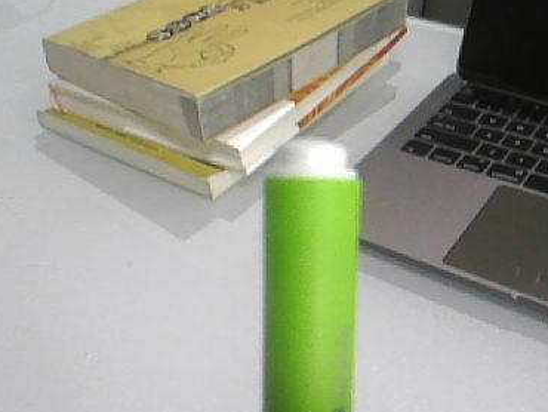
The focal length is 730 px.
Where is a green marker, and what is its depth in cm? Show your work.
Pixel: (314, 191)
Opposite edges: (264, 398), (351, 399)
Span in pixels = √((351 − 264)² + (399 − 398)²) = 87 px
Real span ≈ 1.3 cm
Depth = focal length × real span ÷ span in pixels = 730 × 1.3 ÷ 87 = 10.9 cm
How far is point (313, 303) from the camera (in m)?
0.103
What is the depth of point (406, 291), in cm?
38.4
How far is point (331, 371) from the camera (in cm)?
10.6
